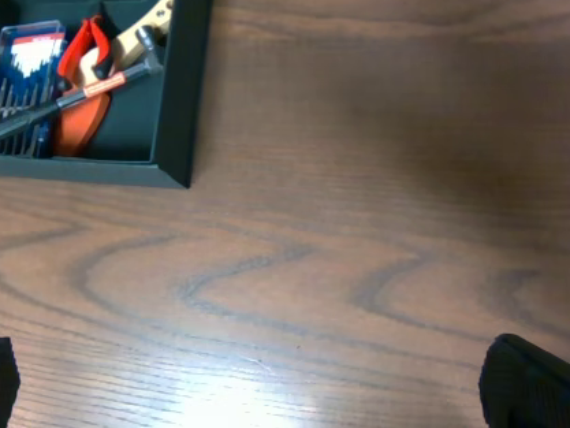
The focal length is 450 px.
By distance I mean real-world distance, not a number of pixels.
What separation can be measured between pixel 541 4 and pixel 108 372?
17.79 inches

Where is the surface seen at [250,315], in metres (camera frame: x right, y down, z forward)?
(-0.027, 0.078, 0.344)

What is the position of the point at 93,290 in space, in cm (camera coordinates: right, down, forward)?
(-16.0, 6.4, 35.3)

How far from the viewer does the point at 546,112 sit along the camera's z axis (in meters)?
0.36

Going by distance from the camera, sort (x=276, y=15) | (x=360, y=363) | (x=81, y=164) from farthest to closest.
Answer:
(x=276, y=15) → (x=360, y=363) → (x=81, y=164)

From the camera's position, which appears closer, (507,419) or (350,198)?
(507,419)

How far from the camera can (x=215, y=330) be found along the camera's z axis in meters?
0.34

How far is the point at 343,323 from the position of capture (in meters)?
0.34

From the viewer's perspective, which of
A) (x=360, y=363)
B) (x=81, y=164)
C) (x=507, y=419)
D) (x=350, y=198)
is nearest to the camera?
(x=507, y=419)

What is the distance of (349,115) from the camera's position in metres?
0.37

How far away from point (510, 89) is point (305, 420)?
295mm

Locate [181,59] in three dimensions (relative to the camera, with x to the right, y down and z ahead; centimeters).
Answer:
(-7.9, -11.7, 32.6)

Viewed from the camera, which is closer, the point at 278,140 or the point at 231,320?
the point at 231,320

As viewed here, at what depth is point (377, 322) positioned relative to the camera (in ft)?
1.11

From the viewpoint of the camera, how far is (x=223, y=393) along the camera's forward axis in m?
0.34

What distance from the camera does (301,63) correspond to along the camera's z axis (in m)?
0.38

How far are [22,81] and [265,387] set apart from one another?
334 millimetres

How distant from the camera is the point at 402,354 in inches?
13.17

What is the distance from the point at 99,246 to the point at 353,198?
21.3cm

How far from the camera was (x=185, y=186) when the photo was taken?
35.4cm

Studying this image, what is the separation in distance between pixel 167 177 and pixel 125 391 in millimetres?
174

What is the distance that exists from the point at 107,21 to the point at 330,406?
14.81 inches

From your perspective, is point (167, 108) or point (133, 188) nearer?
point (167, 108)
